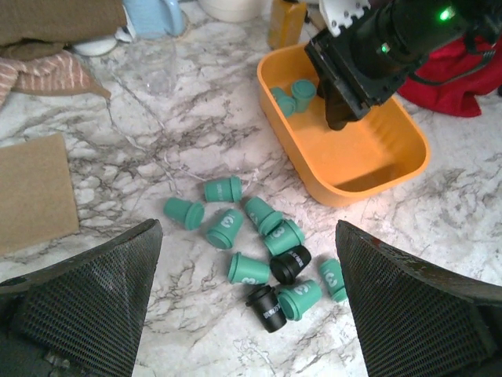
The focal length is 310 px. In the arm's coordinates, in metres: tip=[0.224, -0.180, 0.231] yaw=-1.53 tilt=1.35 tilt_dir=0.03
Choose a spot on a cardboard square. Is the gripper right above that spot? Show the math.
Cardboard square: pixel (37, 200)
Where the gripper would land: (229, 295)
Gap right in the picture ≈ -0.244 m
Gap up in the picture ≈ 0.108 m
Picture right, in the arm's axes = (cos(yaw), sin(yaw)) = (cos(-1.53), sin(-1.53)) = (0.041, -0.999)
Picture up, in the arm's axes = (-sin(yaw), cos(yaw)) = (0.999, 0.041)
Move = gap right × picture right + gap up × picture up = -0.244 × (0.041, -0.999) + 0.108 × (0.999, 0.041) = (0.098, 0.248) m
New position = tip + move = (0.224, -0.180) + (0.098, 0.248) = (0.322, 0.068) m
Length of the move = √(0.098² + 0.248²) = 0.267 m
Lined up (within 0.02 m)? 0.267 ≥ 0.02, so no
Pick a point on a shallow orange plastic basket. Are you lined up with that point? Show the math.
Shallow orange plastic basket: pixel (347, 165)
Where the gripper would land: (229, 295)
Gap right in the picture ≈ 0.160 m
Gap up in the picture ≈ 0.177 m
Picture right, in the arm's axes = (cos(yaw), sin(yaw)) = (cos(-1.53), sin(-1.53)) = (0.041, -0.999)
Picture up, in the arm's axes = (-sin(yaw), cos(yaw)) = (0.999, 0.041)
Move = gap right × picture right + gap up × picture up = 0.160 × (0.041, -0.999) + 0.177 × (0.999, 0.041) = (0.183, -0.153) m
New position = tip + move = (0.224, -0.180) + (0.183, -0.153) = (0.407, -0.333) m
Length of the move = √(0.183² + (-0.153)²) = 0.239 m
Lined up (within 0.02 m)? 0.239 ≥ 0.02, so no
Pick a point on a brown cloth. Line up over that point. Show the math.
Brown cloth: pixel (37, 27)
Where the gripper would land: (229, 295)
Gap right in the picture ≈ -0.260 m
Gap up in the picture ≈ 0.312 m
Picture right, in the arm's axes = (cos(yaw), sin(yaw)) = (cos(-1.53), sin(-1.53)) = (0.041, -0.999)
Picture up, in the arm's axes = (-sin(yaw), cos(yaw)) = (0.999, 0.041)
Move = gap right × picture right + gap up × picture up = -0.260 × (0.041, -0.999) + 0.312 × (0.999, 0.041) = (0.301, 0.273) m
New position = tip + move = (0.224, -0.180) + (0.301, 0.273) = (0.525, 0.093) m
Length of the move = √(0.301² + 0.273²) = 0.406 m
Already lined up (within 0.02 m)? 0.406 ≥ 0.02, so no
